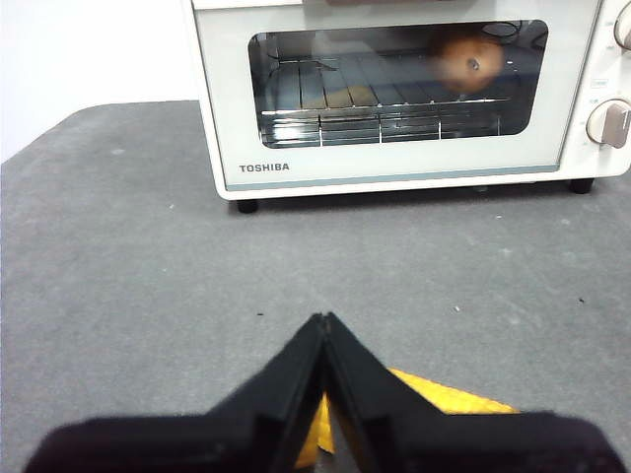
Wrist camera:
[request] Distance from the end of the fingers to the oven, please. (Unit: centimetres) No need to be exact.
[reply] Roughly 31 cm.
